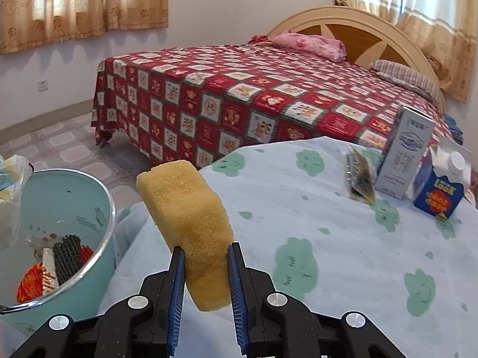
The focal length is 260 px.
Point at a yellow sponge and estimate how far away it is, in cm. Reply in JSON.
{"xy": [188, 215], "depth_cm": 11.9}
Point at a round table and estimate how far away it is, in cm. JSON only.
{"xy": [354, 261], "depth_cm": 22.0}
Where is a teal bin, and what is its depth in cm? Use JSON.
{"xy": [99, 215], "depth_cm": 33.6}
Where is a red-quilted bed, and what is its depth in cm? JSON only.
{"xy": [249, 105], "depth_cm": 67.2}
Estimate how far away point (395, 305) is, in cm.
17.6
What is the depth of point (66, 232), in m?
0.383
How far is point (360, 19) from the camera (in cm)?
167.3
